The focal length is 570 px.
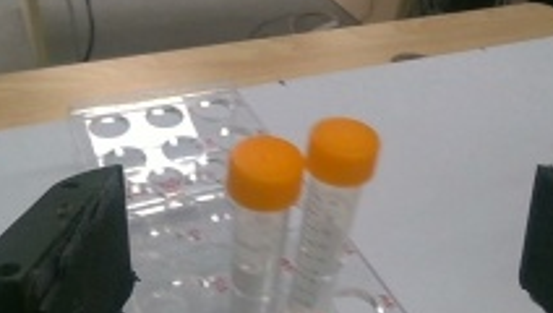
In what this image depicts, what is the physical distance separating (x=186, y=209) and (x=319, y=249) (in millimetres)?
55

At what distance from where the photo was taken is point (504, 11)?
0.626 m

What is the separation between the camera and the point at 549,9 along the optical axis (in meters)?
0.648

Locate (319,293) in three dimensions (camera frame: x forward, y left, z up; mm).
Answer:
(182, -14, -45)

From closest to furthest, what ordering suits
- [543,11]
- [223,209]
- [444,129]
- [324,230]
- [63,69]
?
1. [324,230]
2. [223,209]
3. [444,129]
4. [63,69]
5. [543,11]

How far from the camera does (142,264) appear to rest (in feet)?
0.612

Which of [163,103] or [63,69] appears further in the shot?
[63,69]

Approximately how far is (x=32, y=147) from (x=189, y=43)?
1.571 metres

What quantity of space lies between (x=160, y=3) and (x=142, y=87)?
174.4 centimetres

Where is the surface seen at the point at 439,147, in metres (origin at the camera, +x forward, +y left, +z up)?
(0.380, -0.108, 0.006)

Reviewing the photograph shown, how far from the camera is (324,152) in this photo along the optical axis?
0.526 ft

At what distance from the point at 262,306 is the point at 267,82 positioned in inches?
11.86

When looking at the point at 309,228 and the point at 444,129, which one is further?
the point at 444,129

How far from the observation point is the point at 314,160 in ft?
0.535

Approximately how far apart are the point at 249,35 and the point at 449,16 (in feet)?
4.565

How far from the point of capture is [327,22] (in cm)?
208.7

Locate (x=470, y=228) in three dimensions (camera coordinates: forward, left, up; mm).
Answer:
(320, -110, -41)

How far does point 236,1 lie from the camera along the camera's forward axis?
7.067 ft

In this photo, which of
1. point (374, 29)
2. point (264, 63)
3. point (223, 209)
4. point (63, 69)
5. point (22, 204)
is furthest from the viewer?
point (374, 29)

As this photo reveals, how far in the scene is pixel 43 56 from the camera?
158.1 cm

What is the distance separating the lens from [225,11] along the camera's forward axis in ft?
6.812

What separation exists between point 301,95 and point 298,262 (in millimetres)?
234

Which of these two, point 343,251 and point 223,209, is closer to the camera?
point 343,251
